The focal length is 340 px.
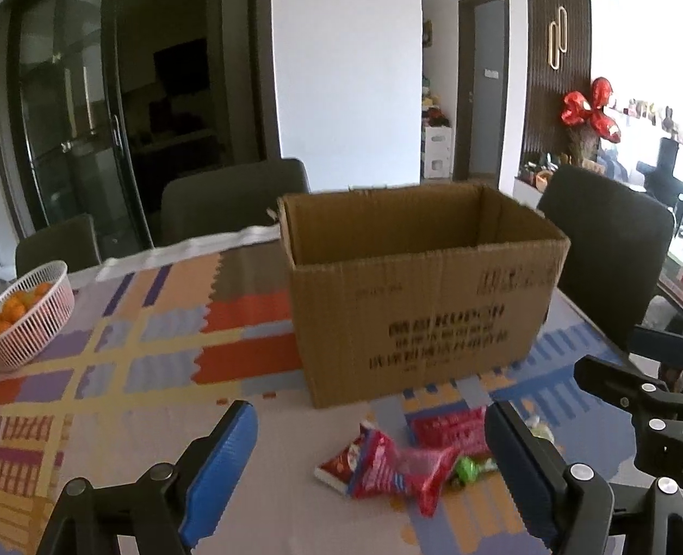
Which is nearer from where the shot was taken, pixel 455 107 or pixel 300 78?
pixel 300 78

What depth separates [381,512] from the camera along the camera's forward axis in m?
0.20

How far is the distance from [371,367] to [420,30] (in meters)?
1.41

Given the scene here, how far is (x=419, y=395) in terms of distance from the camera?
294 millimetres

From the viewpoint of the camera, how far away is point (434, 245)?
0.38 meters

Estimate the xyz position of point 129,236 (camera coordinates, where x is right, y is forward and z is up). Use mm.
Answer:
(-1108, 1485, 239)

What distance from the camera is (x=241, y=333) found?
1.281ft

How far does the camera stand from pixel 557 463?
0.06m

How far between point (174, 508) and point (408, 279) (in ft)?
0.63

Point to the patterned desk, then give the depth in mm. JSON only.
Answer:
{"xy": [119, 380], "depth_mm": 330}

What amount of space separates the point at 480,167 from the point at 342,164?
8.469 ft

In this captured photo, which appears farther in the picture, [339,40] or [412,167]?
[412,167]

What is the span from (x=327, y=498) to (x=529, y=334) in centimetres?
23.8

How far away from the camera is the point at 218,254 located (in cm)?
58.5

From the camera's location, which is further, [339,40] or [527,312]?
[339,40]

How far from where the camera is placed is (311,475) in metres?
0.23

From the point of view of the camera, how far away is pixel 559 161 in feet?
6.83

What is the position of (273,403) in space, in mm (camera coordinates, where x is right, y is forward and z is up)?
(-67, 298, -118)
